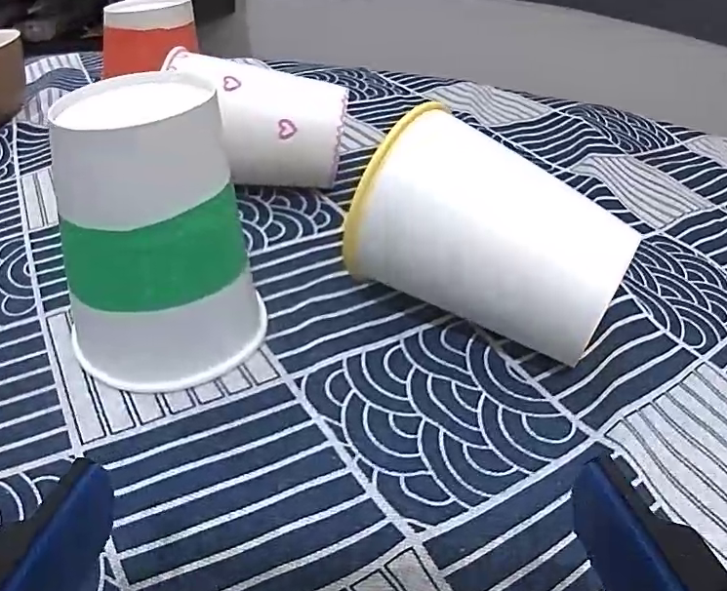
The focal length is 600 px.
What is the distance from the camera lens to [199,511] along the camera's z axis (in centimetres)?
15.7

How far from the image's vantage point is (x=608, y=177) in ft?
1.102

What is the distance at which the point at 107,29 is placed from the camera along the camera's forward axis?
0.998 feet

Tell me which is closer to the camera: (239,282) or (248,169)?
(239,282)

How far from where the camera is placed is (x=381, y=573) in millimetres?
145

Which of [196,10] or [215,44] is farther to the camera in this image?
[215,44]

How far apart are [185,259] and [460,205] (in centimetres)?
8.9

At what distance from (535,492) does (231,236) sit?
12.3cm

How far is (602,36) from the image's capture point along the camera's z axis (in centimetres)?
85.3

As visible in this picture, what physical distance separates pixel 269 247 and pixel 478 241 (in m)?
0.106

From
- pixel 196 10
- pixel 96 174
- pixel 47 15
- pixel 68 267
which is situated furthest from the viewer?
pixel 196 10

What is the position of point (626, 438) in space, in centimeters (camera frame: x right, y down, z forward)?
(8.7, 4.7, 18.1)

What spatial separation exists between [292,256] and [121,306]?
0.314 ft

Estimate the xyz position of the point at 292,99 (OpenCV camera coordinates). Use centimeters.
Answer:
(-3.3, -9.3, 27.3)

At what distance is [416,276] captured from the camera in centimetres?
20.9

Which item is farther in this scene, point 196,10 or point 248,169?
point 196,10

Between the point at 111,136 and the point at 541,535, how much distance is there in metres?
0.162

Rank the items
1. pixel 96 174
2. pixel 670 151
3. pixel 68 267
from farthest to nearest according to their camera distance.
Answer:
pixel 670 151, pixel 68 267, pixel 96 174

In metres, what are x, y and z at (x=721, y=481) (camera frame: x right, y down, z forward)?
(0.121, 0.062, 0.169)

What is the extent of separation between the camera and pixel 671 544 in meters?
0.082

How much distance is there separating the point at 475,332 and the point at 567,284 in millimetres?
49

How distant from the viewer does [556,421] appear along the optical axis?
19.1 cm

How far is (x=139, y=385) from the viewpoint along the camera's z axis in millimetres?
192
